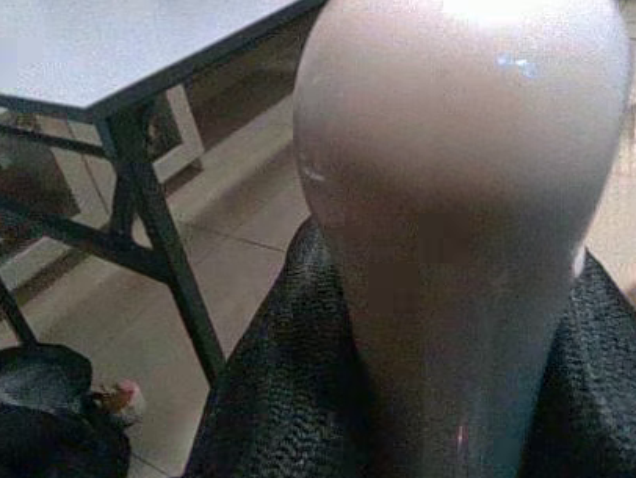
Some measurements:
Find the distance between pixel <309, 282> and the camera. around 6.8 cm
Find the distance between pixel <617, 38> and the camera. around 5.9 cm
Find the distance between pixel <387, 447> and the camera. around 6.8 cm
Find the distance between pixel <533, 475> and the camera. around 6.8 cm
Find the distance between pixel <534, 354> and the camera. around 5.8 cm
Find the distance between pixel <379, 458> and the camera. around 7.0 cm
